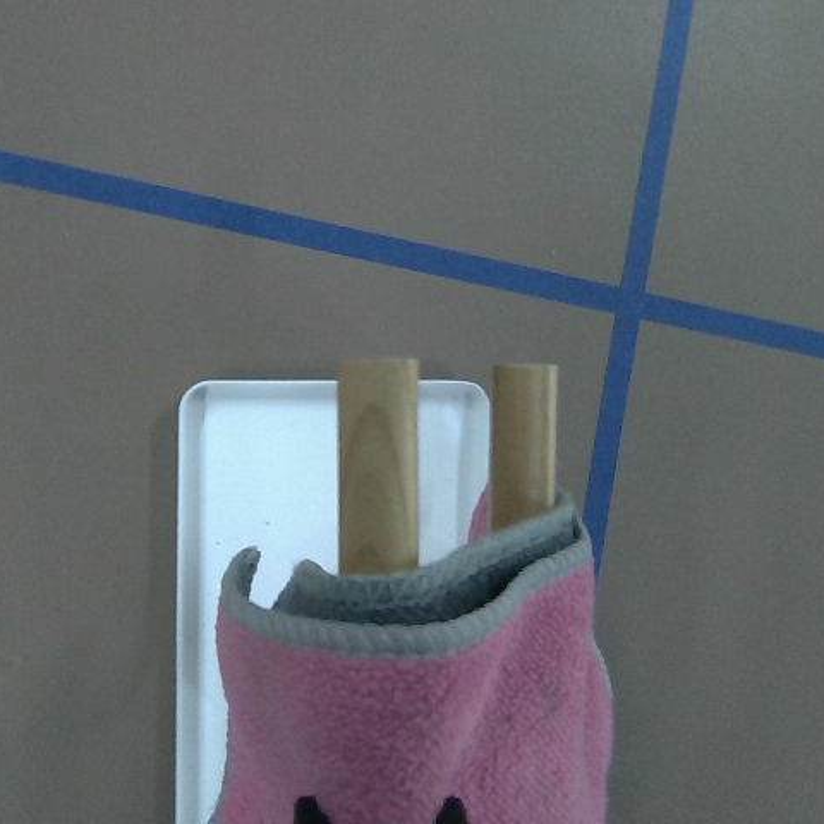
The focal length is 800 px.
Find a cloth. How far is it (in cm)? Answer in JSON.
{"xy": [436, 694], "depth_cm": 10.7}
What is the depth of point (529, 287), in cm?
29.2
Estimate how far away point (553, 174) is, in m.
0.293
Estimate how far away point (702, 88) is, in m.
0.302
